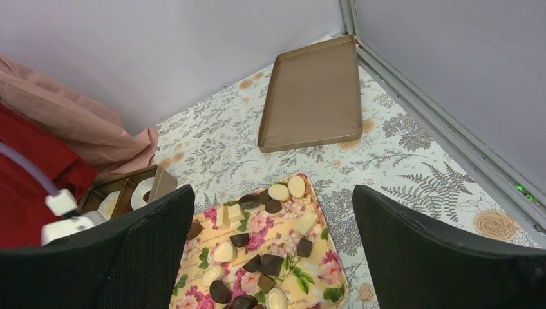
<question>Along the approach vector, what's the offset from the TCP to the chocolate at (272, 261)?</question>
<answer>2.2 inches</answer>
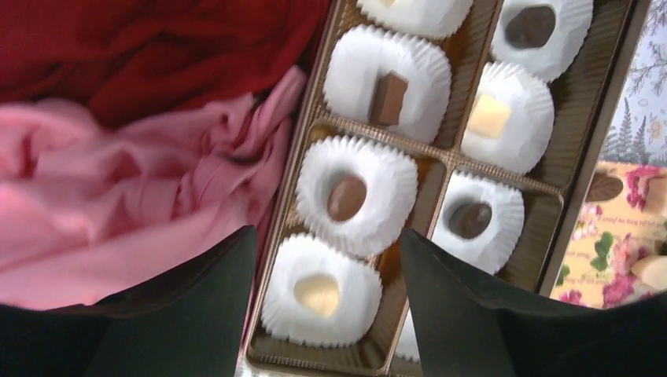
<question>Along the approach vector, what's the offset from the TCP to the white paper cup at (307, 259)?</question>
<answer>1.7 inches</answer>
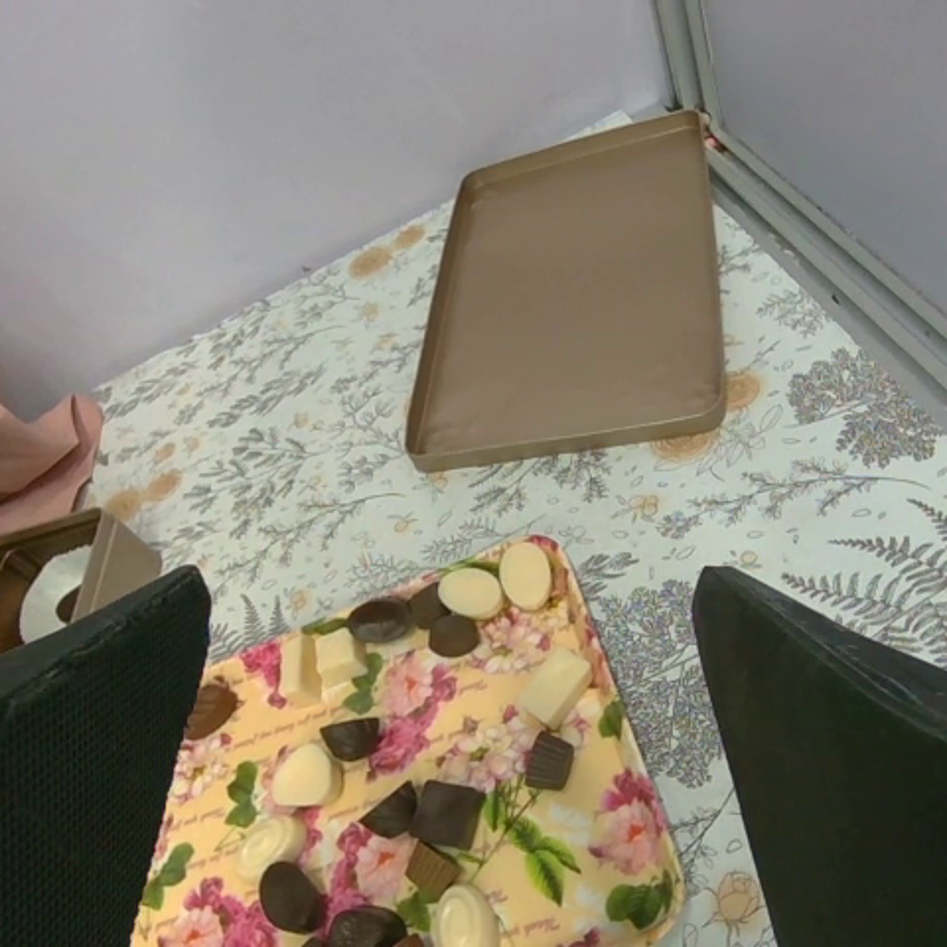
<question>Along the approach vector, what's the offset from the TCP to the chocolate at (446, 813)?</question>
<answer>2.0 inches</answer>
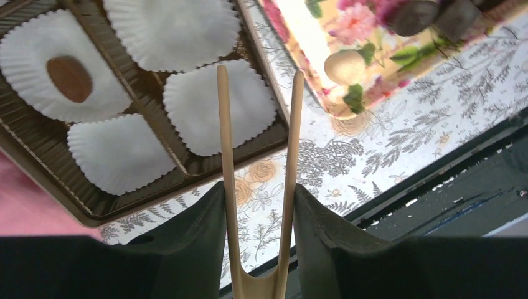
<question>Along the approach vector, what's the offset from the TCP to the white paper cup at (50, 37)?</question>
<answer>4.7 inches</answer>
